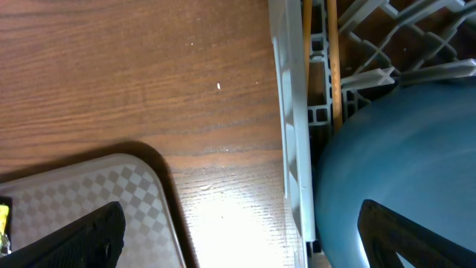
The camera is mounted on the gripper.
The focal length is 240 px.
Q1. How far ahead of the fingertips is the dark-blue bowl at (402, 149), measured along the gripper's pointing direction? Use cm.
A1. Measured along the approach axis, the fingertips are short of the dark-blue bowl at (402, 149) by 5.9 cm.

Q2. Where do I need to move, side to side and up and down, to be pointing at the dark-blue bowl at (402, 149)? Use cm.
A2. To line the gripper up with the dark-blue bowl at (402, 149), it should move 10.3 cm right and 0.0 cm up.

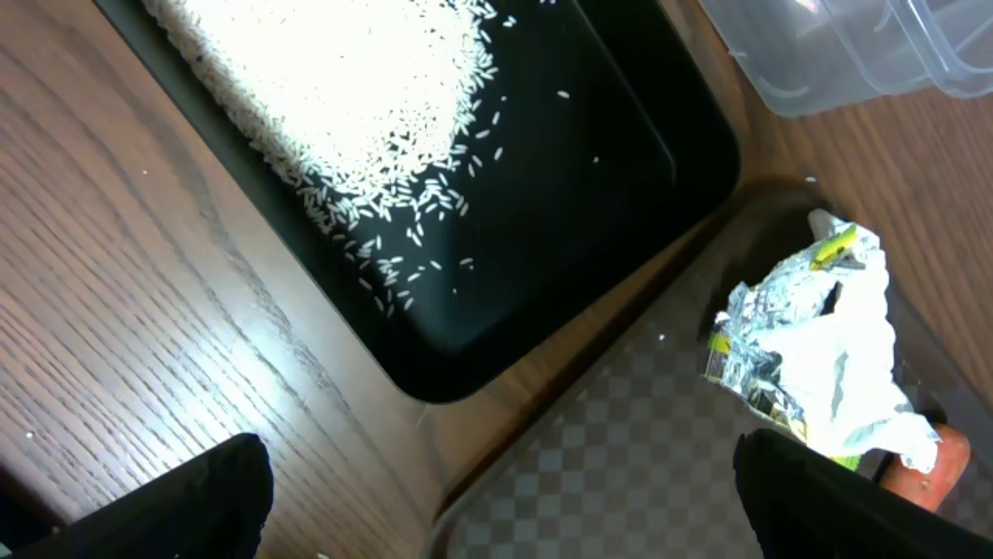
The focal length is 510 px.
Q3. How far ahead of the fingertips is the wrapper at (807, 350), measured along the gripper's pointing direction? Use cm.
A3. Measured along the approach axis, the fingertips are short of the wrapper at (807, 350) by 13.9 cm.

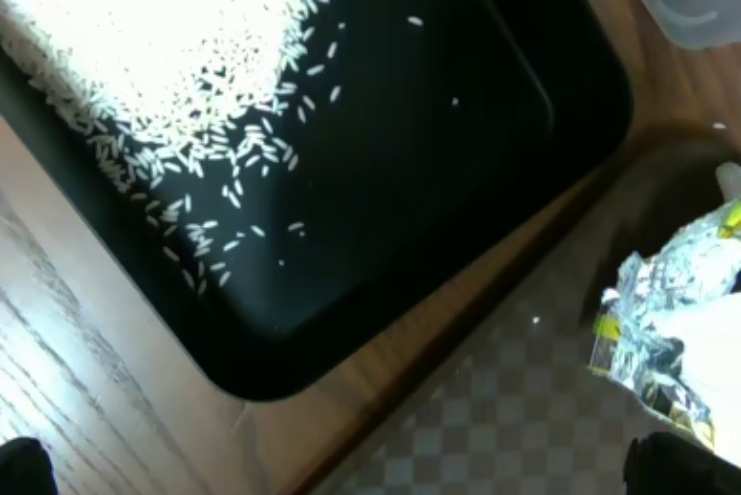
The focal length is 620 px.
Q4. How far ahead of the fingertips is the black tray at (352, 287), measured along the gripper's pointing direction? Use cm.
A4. Measured along the approach axis, the fingertips are short of the black tray at (352, 287) by 14.9 cm.

